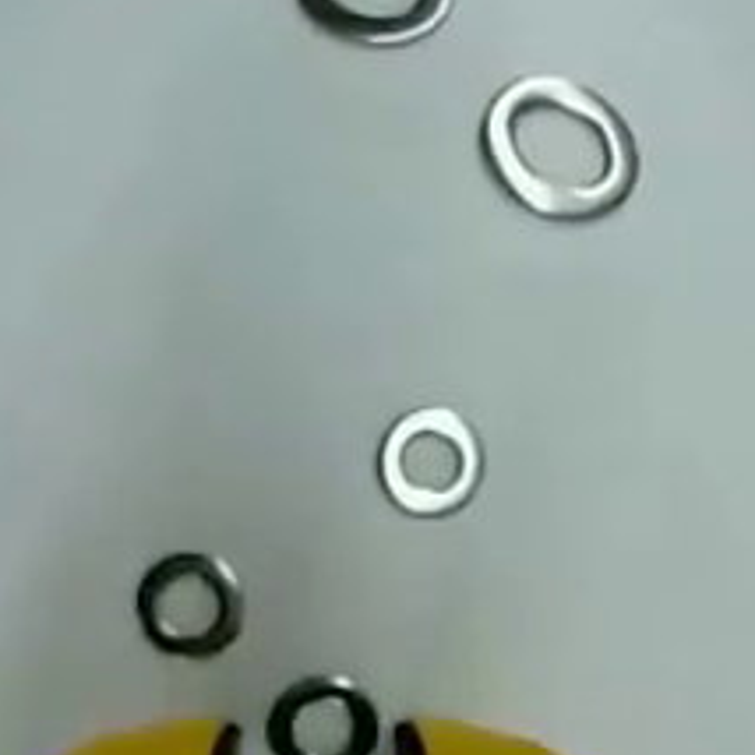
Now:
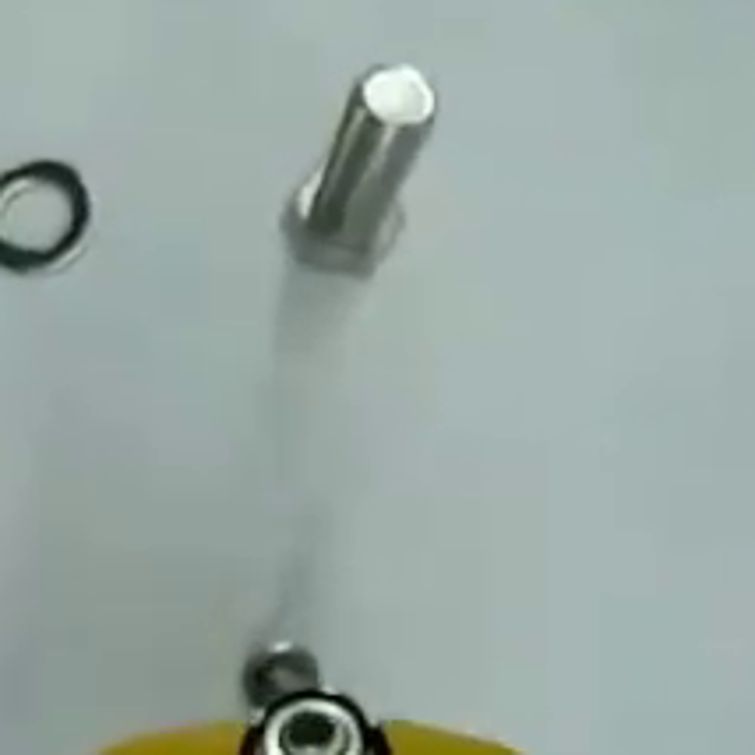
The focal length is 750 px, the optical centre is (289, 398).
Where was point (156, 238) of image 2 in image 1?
[704, 201]
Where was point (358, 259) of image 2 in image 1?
out of view
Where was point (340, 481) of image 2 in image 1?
out of view
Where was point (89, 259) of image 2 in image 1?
[634, 212]
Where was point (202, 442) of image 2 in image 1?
out of view
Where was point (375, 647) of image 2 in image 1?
out of view
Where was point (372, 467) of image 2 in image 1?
out of view
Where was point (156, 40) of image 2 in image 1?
out of view
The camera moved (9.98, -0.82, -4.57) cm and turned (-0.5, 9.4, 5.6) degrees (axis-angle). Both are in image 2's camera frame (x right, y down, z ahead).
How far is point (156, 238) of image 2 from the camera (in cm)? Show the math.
Same point in image 1: (704, 201)
Lens distortion: too large to triangulate
Depth ≈ 20.3 cm
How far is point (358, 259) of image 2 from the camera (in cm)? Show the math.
Same point in image 1: out of view, so can't triangulate
Depth ≈ 20.1 cm
